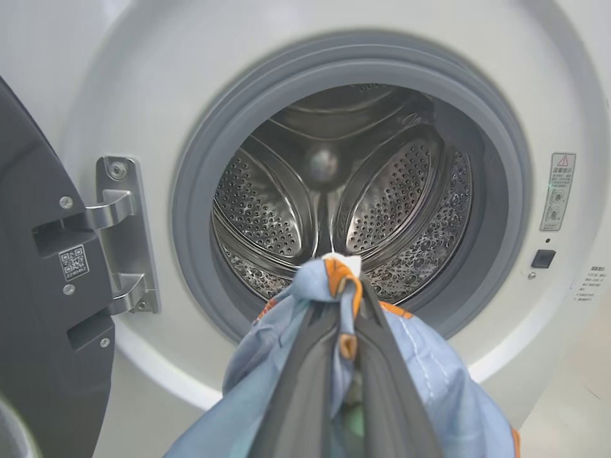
(1) Identify whichever of the surface at (146, 235) and the surface at (285, 80) lies farther from the camera.
Solution: The surface at (146, 235)
(2) Give the depth of the surface at (454, 52) relative to the camera.
Solution: 185 mm
(3) How far are the surface at (454, 52) and the surface at (196, 310) from each other?
Solution: 266 mm
